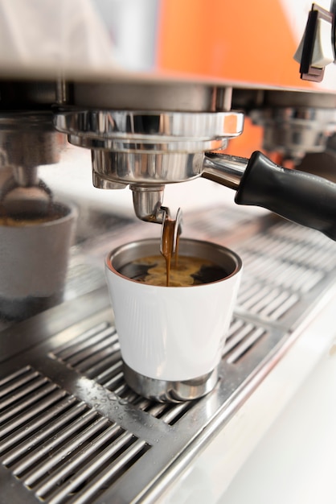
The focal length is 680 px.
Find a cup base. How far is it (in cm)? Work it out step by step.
Position in the image: (170, 386)
Opposite edges: (128, 384), (213, 387)
Size in the image = √((213 - 128)² + (387 - 384)²) = 85 px
Actual size ≈ 5.4 cm
Distance from the camera = focal length · actual size / size in the image = 680 · 5.4 / 85 = 43.2 cm
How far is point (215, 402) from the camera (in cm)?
43.1
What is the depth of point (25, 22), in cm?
26.3
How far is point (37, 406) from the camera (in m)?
0.42
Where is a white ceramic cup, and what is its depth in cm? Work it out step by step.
Position in the image: (172, 323)
Opposite edges: (169, 400), (182, 239)
Size in the image = √((182 - 169)² + (400 - 239)²) = 162 px
Actual size ≈ 9.8 cm
Distance from the camera = focal length · actual size / size in the image = 680 · 9.8 / 162 = 41.1 cm
